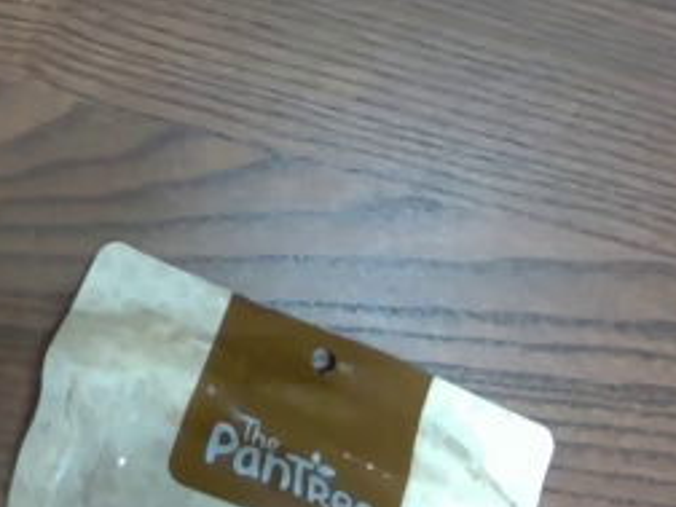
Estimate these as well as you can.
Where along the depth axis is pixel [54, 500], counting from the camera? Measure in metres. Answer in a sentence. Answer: The distance between the lens and pixel [54, 500] is 0.25 metres.
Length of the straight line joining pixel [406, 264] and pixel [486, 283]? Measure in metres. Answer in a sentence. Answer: Measured in 3D, the distance from pixel [406, 264] to pixel [486, 283] is 0.03 metres.
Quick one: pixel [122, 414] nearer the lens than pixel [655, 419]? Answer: Yes.
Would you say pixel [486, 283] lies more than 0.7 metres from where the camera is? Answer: No.
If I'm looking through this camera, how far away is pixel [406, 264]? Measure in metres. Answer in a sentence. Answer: The depth of pixel [406, 264] is 0.29 metres.
